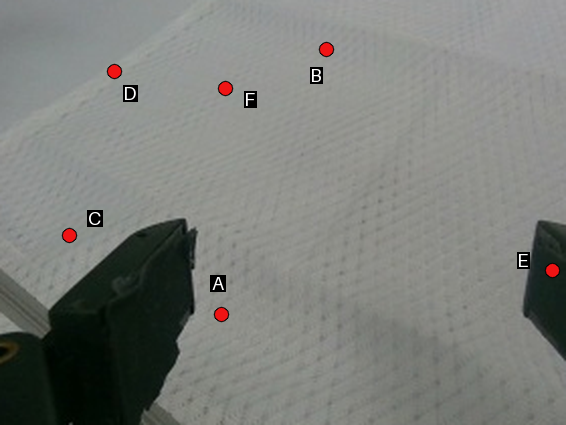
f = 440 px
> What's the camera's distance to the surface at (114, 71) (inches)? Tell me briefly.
Roughly 11.6 in.
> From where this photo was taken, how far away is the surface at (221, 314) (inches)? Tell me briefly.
Maybe 6.9 in.
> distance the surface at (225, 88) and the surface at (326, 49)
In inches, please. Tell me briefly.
Somewhere around 2.6 in.
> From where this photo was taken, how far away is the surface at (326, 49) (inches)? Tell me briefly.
Looks like 10.7 in.
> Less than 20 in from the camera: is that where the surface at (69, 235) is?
yes
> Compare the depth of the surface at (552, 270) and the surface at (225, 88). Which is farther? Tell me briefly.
The surface at (225, 88) is the more distant one.
